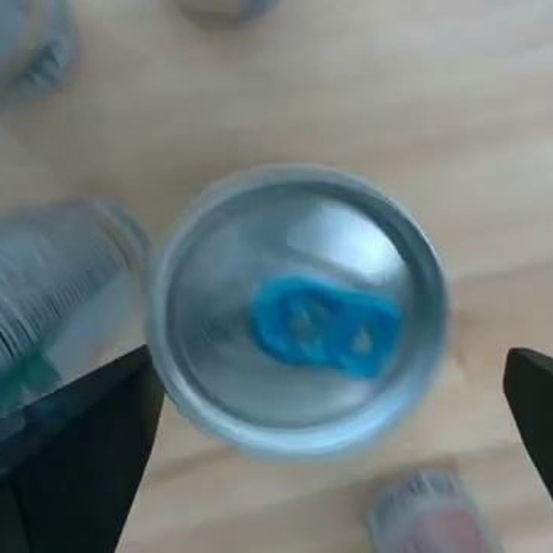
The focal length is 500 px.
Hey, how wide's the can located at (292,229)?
6.1 cm
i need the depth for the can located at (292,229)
10.1 cm
